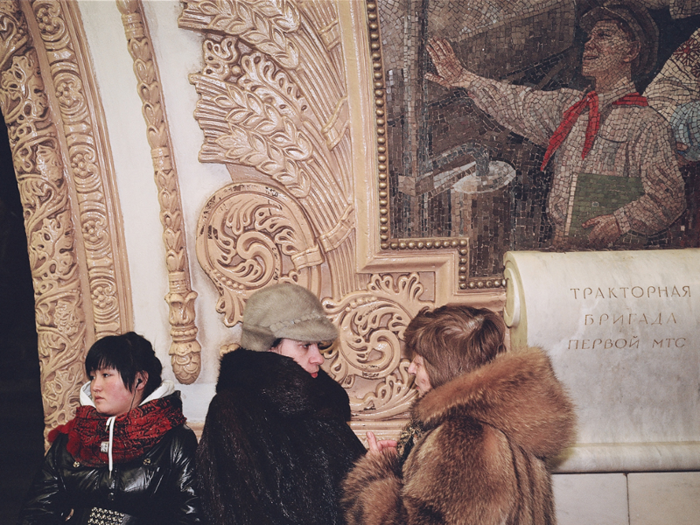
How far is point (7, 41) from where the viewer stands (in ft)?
8.25

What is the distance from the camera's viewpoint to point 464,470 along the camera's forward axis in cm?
141

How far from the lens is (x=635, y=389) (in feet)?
7.11

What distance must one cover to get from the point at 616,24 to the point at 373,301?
156 centimetres

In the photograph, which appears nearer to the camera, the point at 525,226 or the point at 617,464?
the point at 617,464

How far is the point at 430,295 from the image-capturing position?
8.61 feet

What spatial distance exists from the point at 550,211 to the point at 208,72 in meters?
1.61

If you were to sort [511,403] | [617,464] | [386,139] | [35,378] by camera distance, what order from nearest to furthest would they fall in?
1. [511,403]
2. [617,464]
3. [386,139]
4. [35,378]

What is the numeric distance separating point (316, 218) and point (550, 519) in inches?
60.4

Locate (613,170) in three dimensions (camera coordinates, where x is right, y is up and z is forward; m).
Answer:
(1.14, 0.40, 2.50)

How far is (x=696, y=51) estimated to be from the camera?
95.5 inches

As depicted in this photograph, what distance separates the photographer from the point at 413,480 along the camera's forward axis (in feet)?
4.83

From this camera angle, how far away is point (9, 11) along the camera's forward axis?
97.7 inches

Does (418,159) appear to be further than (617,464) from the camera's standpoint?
Yes

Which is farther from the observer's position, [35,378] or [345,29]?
[35,378]

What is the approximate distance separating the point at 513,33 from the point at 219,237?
1544 millimetres

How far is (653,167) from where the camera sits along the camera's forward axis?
8.17 ft

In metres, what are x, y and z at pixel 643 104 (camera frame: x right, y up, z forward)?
(1.25, 0.67, 2.46)

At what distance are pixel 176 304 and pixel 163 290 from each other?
0.42 feet

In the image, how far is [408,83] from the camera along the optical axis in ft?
8.14

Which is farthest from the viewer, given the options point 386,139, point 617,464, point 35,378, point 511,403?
point 35,378

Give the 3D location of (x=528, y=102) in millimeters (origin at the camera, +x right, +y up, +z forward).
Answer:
(764, 684, 2471)

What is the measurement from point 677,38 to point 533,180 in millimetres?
824
